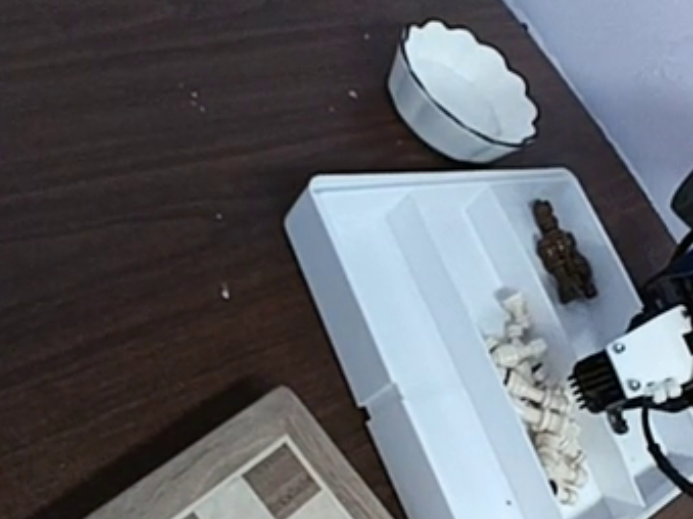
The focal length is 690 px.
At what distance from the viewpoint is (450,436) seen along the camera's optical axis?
410mm

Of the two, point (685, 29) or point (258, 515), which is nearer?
point (258, 515)

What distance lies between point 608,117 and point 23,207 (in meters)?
0.663

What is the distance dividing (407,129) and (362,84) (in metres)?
0.053

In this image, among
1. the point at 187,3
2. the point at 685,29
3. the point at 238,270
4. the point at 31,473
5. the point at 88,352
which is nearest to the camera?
the point at 31,473

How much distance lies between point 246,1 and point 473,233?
0.265 m

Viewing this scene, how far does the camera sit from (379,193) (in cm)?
44.4

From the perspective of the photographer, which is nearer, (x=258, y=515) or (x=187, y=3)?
(x=258, y=515)

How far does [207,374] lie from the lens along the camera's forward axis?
359mm

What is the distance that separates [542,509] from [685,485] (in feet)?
0.416

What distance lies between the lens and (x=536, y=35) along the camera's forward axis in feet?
2.683

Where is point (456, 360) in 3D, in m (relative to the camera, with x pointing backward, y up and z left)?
(-0.438, -0.065, -0.071)

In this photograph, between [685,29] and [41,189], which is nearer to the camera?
[41,189]

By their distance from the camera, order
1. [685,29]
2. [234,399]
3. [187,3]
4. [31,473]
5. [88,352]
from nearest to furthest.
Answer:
1. [31,473]
2. [88,352]
3. [234,399]
4. [187,3]
5. [685,29]

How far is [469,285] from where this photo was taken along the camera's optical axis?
1.590ft

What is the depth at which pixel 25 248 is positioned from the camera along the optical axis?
34.4cm

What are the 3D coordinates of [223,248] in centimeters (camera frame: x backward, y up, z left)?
(-40.6, 0.7, 7.3)

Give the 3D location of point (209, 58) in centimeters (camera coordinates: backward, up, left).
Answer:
(-48.6, 14.9, 10.0)

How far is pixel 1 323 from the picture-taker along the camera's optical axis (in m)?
0.317

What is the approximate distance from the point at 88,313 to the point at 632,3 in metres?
0.678

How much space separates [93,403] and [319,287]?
0.497 ft

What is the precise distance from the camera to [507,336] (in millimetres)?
472

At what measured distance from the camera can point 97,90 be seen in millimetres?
421
